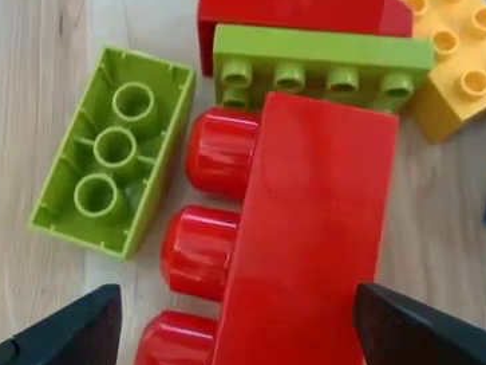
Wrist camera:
Vertical direction in the photo, the lime brick at pixel (113,153) to the green strip at pixel (323,66): up.
To reach the lime brick at pixel (113,153), the green strip at pixel (323,66) would have to move horizontally in the image, toward the left.
In the frame, the lime brick at pixel (113,153) relative to the long red brick at pixel (289,279) is on the left.
